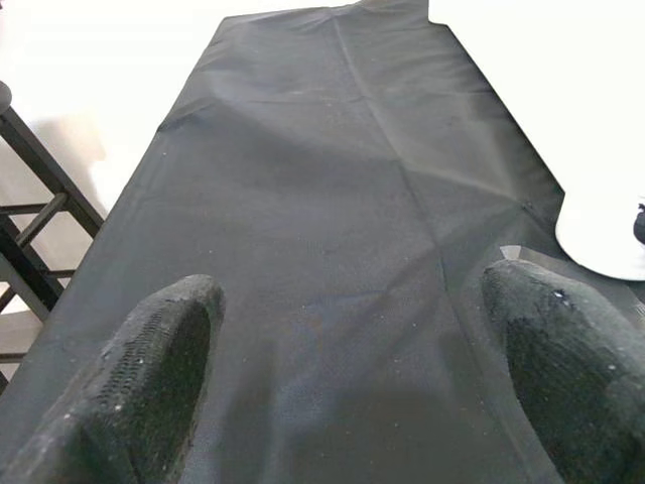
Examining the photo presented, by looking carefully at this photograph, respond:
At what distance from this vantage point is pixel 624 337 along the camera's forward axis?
0.065 m

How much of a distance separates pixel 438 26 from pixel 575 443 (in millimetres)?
536

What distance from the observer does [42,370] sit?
0.674ft

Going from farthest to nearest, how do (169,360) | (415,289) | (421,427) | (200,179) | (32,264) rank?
(32,264) > (200,179) > (415,289) > (421,427) > (169,360)

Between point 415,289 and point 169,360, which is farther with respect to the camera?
point 415,289

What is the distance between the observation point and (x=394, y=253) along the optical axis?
0.789ft

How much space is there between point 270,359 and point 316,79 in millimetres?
317

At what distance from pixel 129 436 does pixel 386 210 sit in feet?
0.727

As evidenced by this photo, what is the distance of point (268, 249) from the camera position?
25.3 cm

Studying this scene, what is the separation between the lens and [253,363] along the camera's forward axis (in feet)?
0.671

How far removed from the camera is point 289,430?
17.8cm

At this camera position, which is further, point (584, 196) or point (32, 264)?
point (32, 264)

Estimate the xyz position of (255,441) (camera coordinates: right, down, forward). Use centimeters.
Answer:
(-3.1, 8.5, 17.8)

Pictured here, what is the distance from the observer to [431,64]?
1.381ft

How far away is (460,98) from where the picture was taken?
1.181 ft

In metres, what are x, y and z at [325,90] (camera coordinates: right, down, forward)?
(-0.001, -0.151, 0.401)

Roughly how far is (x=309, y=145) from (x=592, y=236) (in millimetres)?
202

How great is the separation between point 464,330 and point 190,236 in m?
0.175

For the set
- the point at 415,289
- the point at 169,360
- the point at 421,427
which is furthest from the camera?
the point at 415,289

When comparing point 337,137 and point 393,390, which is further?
point 337,137

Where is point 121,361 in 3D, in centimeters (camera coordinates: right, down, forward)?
(-3.3, 1.9, 6.6)

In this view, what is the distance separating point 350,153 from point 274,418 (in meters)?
0.200

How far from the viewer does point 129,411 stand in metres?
0.061
